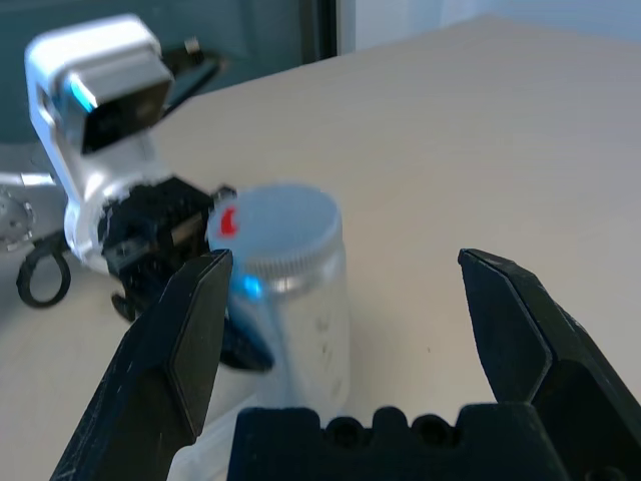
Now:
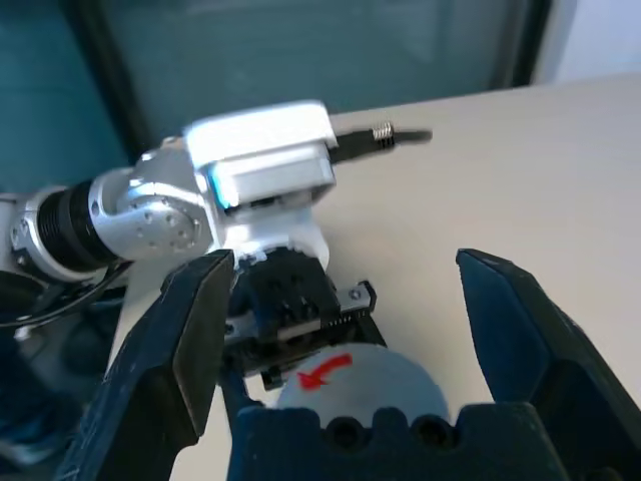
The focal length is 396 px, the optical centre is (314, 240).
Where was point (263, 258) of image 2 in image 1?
[127, 196]
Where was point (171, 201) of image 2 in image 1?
[0, 185]
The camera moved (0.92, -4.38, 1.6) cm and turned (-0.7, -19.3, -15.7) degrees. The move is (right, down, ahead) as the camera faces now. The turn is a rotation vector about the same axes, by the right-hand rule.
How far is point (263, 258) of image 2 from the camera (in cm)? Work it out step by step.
In image 1: (127, 196)
Lens distortion: small
Without the rotation = (127, 196) rotated by (0.7, 19.3, 15.7) degrees = (288, 168)
Disparity in y = 168 - 258 = -90 px
Pixels from centre = 168 - 240 = -72 px
Depth = (focal length * move down - pixels from centre * move ahead) / disparity = (396 * (-4.38) - (-72) * 1.6) / (-90) = (-1734.48 - (-115.2)) / (-90) = -1619.28 / (-90) = 18.0 cm
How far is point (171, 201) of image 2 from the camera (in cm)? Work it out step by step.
In image 1: (0, 185)
Lens distortion: small
Without the rotation = (0, 185) rotated by (0.7, 19.3, 15.7) degrees = (196, 136)
Disparity in y = 136 - 201 = -65 px
Pixels from centre = 136 - 240 = -104 px
Depth = (focal length * move down - pixels from centre * move ahead) / disparity = (396 * (-4.38) - (-104) * 1.6) / (-65) = (-1734.48 - (-166.4)) / (-65) = -1568.08 / (-65) = 24.1 cm
